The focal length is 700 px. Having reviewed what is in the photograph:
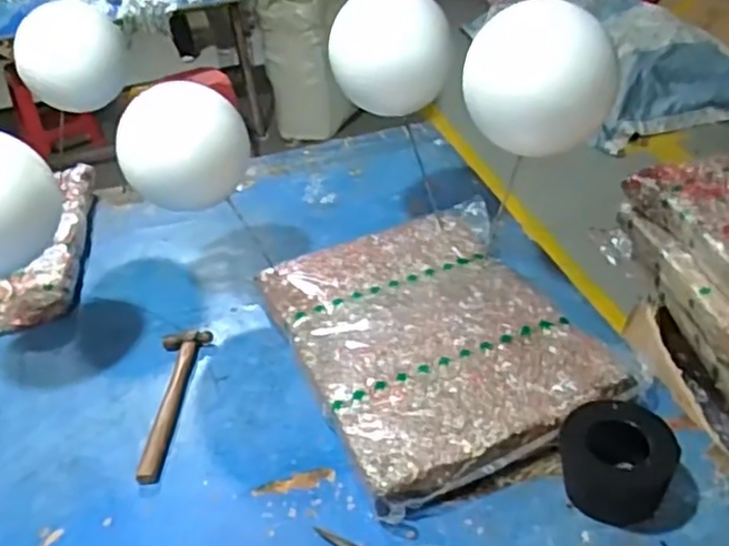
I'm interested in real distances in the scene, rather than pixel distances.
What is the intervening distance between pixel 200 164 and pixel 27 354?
0.431 meters

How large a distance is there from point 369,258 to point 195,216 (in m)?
0.455

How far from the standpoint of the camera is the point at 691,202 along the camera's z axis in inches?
41.18

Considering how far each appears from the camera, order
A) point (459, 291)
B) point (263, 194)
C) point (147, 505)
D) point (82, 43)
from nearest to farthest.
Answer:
1. point (147, 505)
2. point (459, 291)
3. point (82, 43)
4. point (263, 194)

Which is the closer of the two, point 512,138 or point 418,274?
point 512,138

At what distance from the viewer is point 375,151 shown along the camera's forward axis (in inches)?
64.47

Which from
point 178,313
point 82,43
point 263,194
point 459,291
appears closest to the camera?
point 459,291

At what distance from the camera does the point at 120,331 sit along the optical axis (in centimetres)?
117.2

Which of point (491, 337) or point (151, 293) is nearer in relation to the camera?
point (491, 337)

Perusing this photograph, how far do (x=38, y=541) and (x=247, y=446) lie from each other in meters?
0.262

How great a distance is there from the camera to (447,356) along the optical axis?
919mm

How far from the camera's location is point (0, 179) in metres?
0.906

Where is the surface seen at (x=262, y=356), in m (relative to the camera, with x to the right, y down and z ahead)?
(-0.155, 0.128, 1.069)

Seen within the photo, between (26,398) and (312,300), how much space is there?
1.496 feet

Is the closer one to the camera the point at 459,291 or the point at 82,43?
the point at 459,291

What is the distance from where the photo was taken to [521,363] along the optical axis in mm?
892

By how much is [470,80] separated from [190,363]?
0.580 meters

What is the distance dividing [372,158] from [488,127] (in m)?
0.677

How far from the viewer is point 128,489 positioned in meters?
0.872

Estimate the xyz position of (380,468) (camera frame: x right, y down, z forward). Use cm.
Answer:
(1.8, 21.7, 77.3)

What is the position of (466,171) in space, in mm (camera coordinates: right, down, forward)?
(223, -223, 1534)

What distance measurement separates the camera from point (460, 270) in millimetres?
1095

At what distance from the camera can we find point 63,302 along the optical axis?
3.932ft
